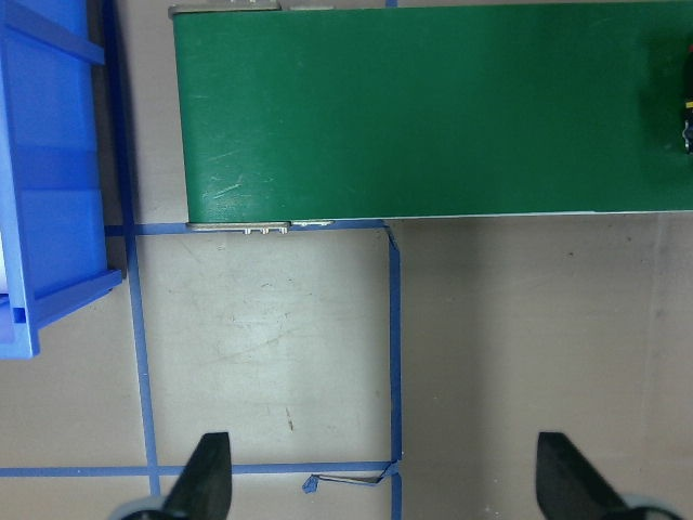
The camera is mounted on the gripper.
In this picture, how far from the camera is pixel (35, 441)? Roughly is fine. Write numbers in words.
Forty-nine centimetres.
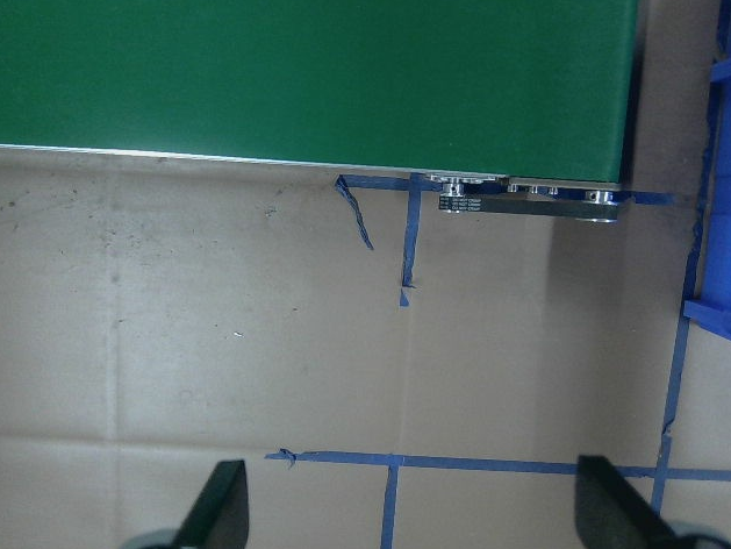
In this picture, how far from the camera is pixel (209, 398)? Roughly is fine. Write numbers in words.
Forty-seven centimetres.
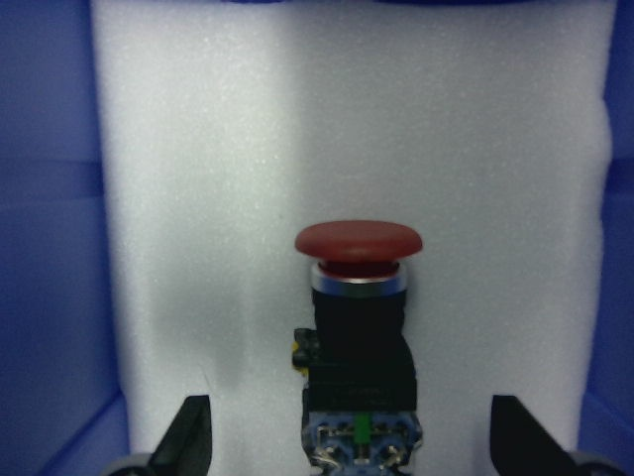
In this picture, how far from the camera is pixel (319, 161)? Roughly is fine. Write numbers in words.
Sixteen centimetres.
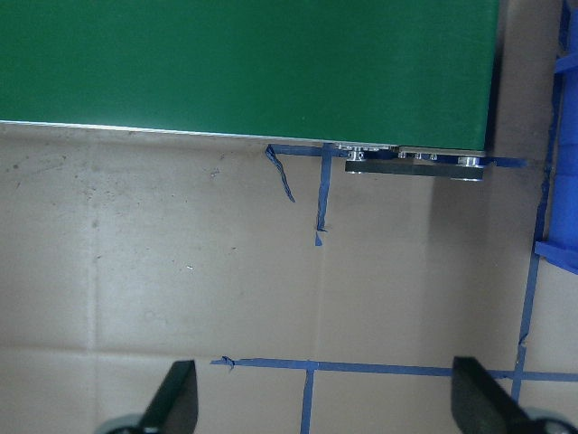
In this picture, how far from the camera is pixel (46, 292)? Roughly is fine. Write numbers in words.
Forty-six centimetres.
